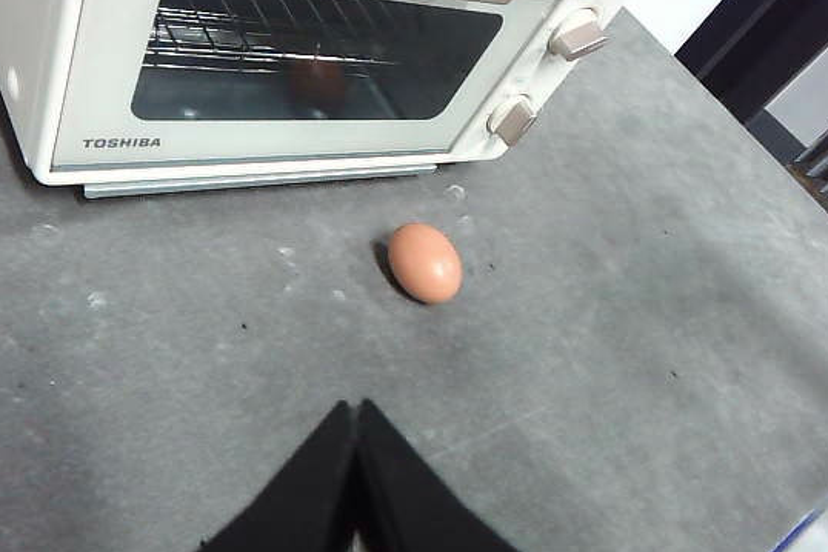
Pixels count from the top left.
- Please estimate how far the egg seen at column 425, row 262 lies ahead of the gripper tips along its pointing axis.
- About 32.3 centimeters
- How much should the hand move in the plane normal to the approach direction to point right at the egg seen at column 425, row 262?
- Right: 4.5 centimeters, down: 9.7 centimeters
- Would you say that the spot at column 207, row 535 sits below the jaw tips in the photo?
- Yes
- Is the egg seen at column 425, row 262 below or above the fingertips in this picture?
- Above
